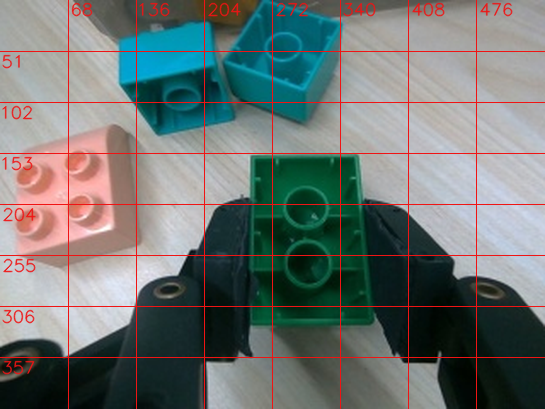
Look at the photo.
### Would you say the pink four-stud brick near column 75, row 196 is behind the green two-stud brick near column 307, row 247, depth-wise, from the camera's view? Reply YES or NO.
YES.

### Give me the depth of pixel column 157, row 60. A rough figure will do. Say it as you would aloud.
Twelve centimetres.

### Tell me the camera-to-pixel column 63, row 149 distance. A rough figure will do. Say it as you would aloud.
Thirteen centimetres.

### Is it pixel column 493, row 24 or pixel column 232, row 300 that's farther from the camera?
Pixel column 493, row 24.

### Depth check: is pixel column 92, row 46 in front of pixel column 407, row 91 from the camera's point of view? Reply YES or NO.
NO.

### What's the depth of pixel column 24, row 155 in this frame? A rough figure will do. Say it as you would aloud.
Thirteen centimetres.

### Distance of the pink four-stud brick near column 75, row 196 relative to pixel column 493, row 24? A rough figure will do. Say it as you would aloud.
Seventeen centimetres.

